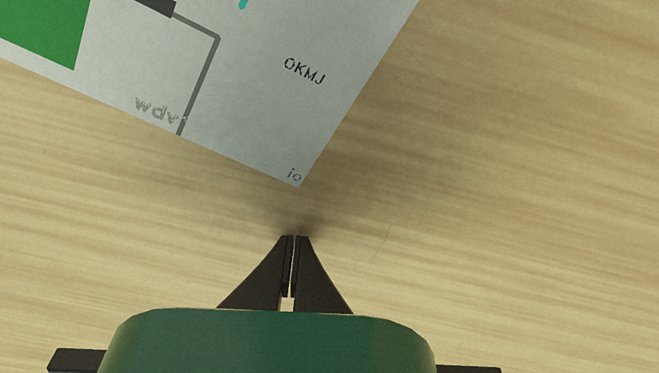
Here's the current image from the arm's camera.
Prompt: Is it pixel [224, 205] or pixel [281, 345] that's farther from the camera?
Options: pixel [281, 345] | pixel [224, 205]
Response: pixel [224, 205]

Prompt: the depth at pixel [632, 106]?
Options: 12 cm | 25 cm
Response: 12 cm

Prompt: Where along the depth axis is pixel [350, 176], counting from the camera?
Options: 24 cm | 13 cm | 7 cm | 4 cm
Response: 13 cm

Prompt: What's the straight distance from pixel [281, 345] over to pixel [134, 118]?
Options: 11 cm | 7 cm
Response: 7 cm

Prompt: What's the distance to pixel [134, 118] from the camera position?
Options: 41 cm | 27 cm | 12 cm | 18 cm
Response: 12 cm

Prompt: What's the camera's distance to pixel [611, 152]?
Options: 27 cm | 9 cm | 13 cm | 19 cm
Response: 13 cm

